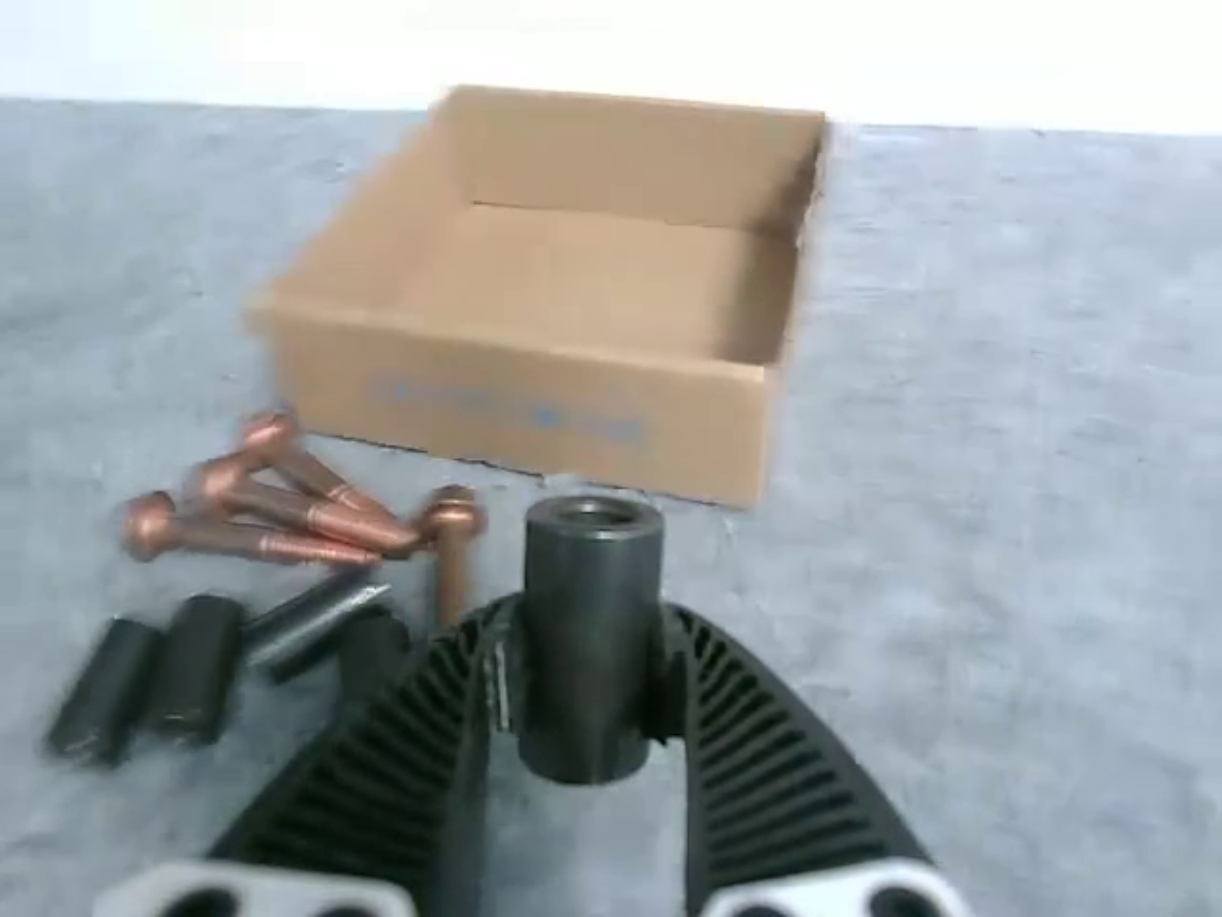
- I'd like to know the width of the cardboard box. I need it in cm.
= 16.4
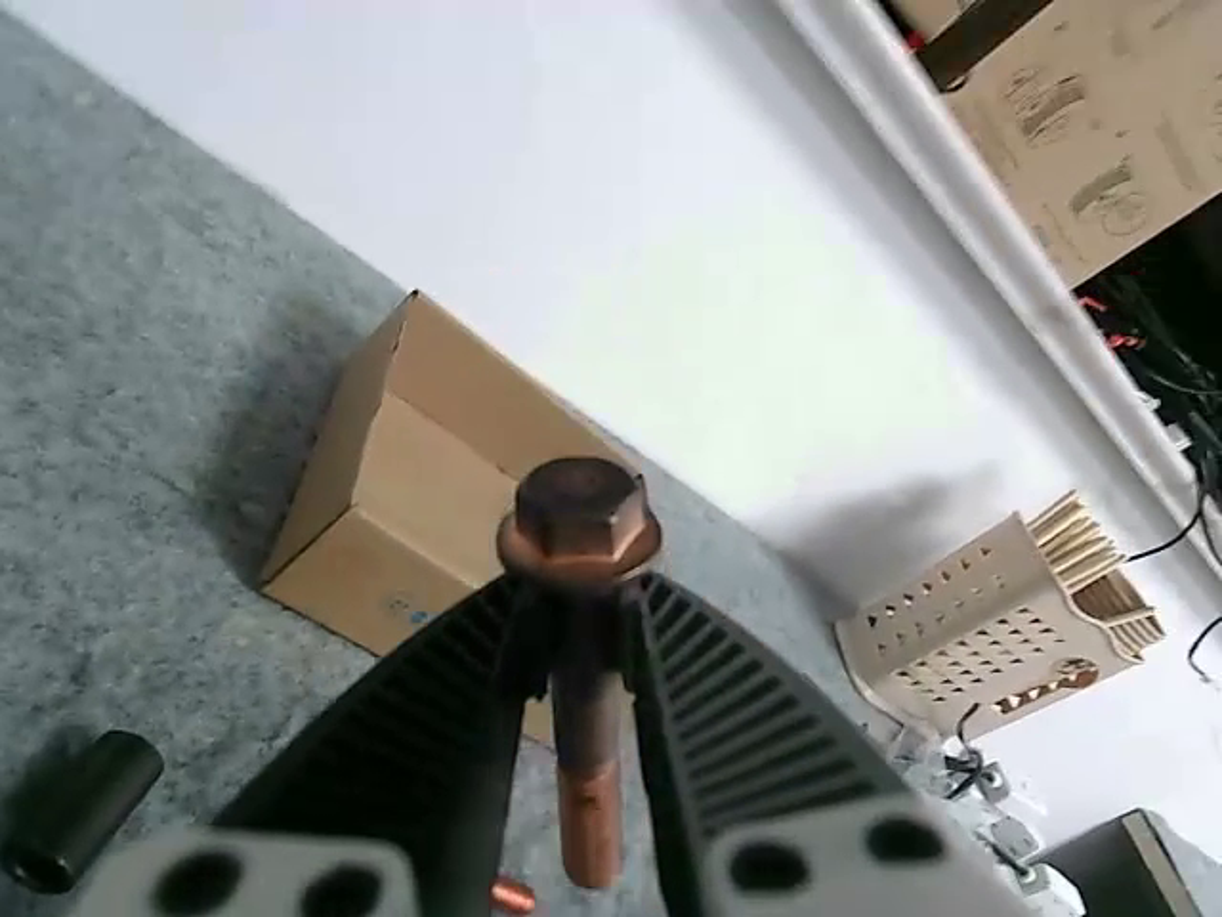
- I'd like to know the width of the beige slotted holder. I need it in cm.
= 13.0
